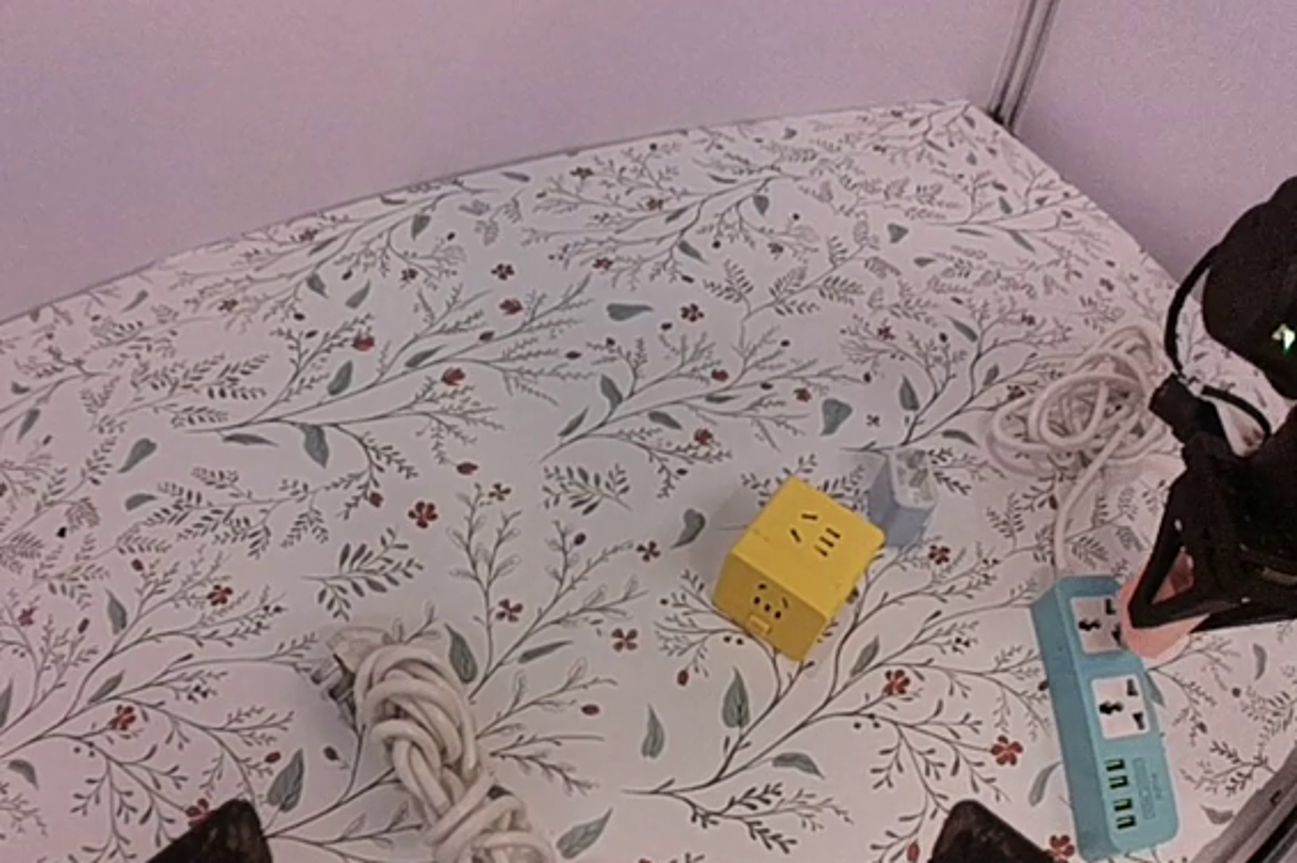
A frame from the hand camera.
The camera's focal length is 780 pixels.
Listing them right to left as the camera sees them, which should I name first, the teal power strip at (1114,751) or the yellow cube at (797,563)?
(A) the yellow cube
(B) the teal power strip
(B) the teal power strip

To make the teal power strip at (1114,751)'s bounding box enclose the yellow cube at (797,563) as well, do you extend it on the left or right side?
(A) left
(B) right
(A) left

